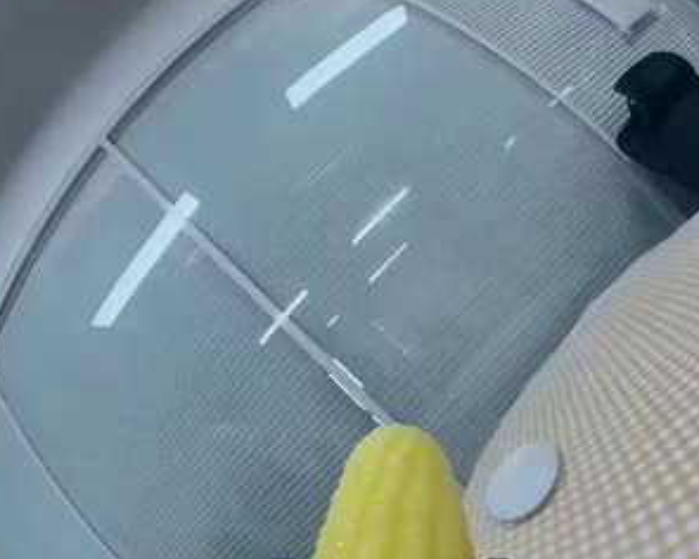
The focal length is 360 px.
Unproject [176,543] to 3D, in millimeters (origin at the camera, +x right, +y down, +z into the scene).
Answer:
(-599, 814, 906)

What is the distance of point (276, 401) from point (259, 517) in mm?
362

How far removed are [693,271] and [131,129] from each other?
1684 mm

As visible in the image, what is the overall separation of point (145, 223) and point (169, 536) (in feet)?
3.40

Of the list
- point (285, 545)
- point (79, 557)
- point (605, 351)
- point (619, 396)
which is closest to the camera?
point (619, 396)

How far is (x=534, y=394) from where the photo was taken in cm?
66.8

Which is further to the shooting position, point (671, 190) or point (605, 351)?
point (671, 190)

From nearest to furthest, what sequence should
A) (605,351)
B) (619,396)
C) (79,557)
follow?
1. (619,396)
2. (605,351)
3. (79,557)

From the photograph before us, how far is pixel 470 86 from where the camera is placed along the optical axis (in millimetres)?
1089

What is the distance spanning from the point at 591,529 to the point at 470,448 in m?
0.67

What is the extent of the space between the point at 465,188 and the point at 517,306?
0.36m

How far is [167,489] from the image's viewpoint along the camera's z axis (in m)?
0.95

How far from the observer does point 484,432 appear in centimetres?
85.5

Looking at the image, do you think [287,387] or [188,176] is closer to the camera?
[287,387]

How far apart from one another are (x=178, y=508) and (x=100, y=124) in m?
1.45

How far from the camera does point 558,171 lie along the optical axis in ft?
3.23

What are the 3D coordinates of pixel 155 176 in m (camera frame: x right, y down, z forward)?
(-0.656, -0.376, 1.207)

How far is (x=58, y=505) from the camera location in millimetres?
1005

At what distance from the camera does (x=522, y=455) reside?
457 millimetres

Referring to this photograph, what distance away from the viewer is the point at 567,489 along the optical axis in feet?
1.03

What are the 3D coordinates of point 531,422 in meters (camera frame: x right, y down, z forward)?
(0.328, 0.243, 0.553)

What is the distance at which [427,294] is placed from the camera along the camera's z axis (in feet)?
3.17

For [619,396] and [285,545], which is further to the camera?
[285,545]
